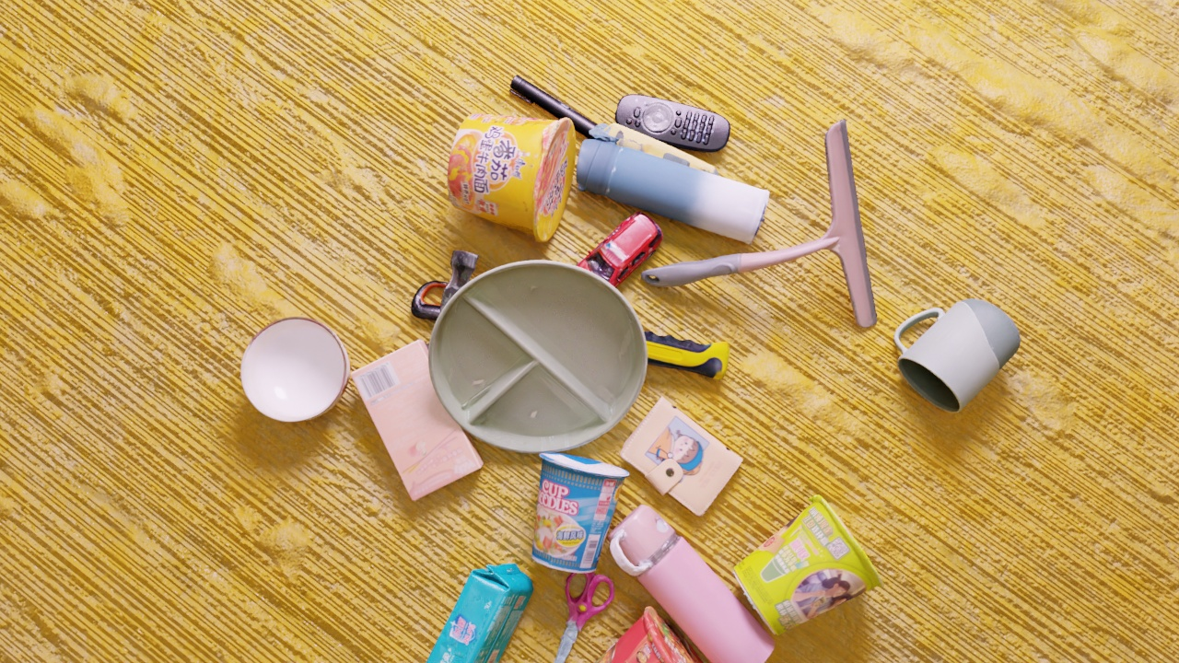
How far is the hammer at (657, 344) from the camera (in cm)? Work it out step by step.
Edges: (451, 269), (727, 366)
Actual span parallel to the image plane ~ 32.3 cm
Span in pixels = sqrt((727 - 451)**2 + (366 - 269)**2) = 293 px
Focal length ~ 850 px
Distance = focal length * actual span / span in pixels = 850 * 32.3 / 293 = 93.7 cm
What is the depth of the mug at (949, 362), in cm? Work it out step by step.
Edges: (914, 390), (998, 307)
Actual span parallel to the image plane ~ 13.0 cm
Span in pixels = sqrt((998 - 914)**2 + (390 - 307)**2) = 118 px
Distance = focal length * actual span / span in pixels = 850 * 13.0 / 118 = 93.6 cm
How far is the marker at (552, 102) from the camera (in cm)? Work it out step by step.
Edges: (511, 81), (590, 129)
Actual span parallel to the image plane ~ 11.0 cm
Span in pixels = sqrt((590 - 511)**2 + (129 - 81)**2) = 92 px
Distance = focal length * actual span / span in pixels = 850 * 11.0 / 92 = 101.6 cm
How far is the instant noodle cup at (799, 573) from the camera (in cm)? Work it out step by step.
Edges: (753, 608), (853, 536)
Actual span parallel to the image plane ~ 12.9 cm
Span in pixels = sqrt((853 - 753)**2 + (608 - 536)**2) = 123 px
Distance = focal length * actual span / span in pixels = 850 * 12.9 / 123 = 89.1 cm
